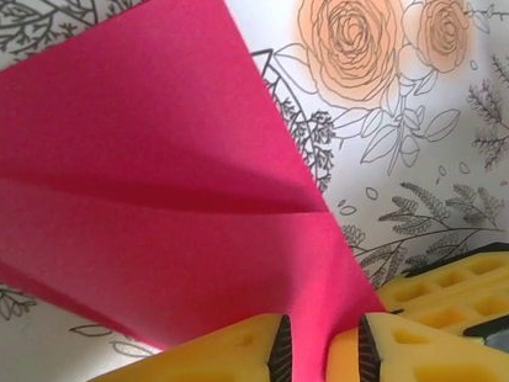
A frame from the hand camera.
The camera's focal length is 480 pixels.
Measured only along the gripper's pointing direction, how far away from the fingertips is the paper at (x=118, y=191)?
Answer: Looks like 1.1 cm.
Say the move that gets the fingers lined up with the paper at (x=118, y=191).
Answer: You'd go 4.0 cm left and 2.6 cm up.
